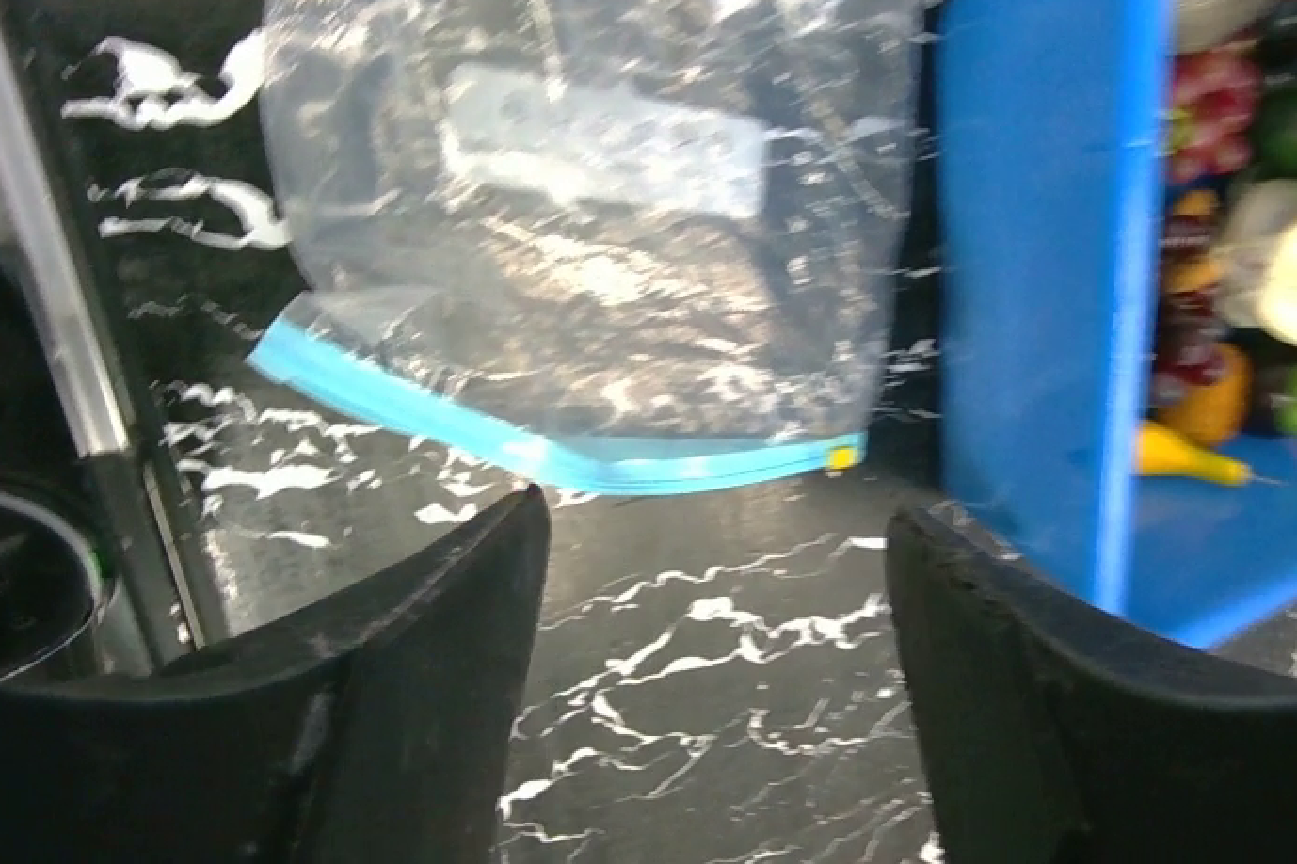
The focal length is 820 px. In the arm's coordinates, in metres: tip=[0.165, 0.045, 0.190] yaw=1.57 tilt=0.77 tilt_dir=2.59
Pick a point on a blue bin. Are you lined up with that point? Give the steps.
Blue bin: at (1186, 554)
Where the gripper would land if it went straight down: (502, 369)
Offset right in the picture: about 0.292 m
Offset up in the picture: about -0.099 m
Picture right, in the arm's axes = (cos(yaw), sin(yaw)) = (cos(1.57), sin(1.57)) = (0.001, 1.000)
Picture up, in the arm's axes = (-sin(yaw), cos(yaw)) = (-1.000, 0.001)
Move = offset right * picture right + offset up * picture up = 0.292 * (0.001, 1.000) + (-0.099) * (-1.000, 0.001) = (0.099, 0.292) m
Goal = tip + move = (0.165, 0.045) + (0.099, 0.292) = (0.264, 0.337) m
Distance to move = sqrt(0.099^2 + 0.292^2) = 0.308 m
Lined up (within 0.02 m)? 0.308 >= 0.02, so no
